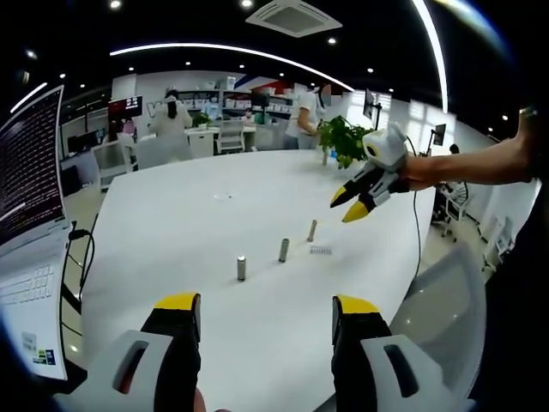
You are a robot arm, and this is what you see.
### I'd like the distance from the camera to the surface at x=279, y=306.
Depth: 0.9 feet.

### What's the straight distance from the pins at x=241, y=269 over to the surface at x=240, y=88?
It comes to 21.2 feet.

### Tell me the distance between the camera and the pins at x=241, y=269.
That's 1.0 feet.

### 4.7 feet: is the surface at x=250, y=182 farther than that from the camera? Reply YES or NO.
NO

### camera to the surface at x=240, y=88 distance pls
I'd say 16.4 feet.

### please estimate depth for the surface at x=353, y=107
Somewhere near 16.1 feet.

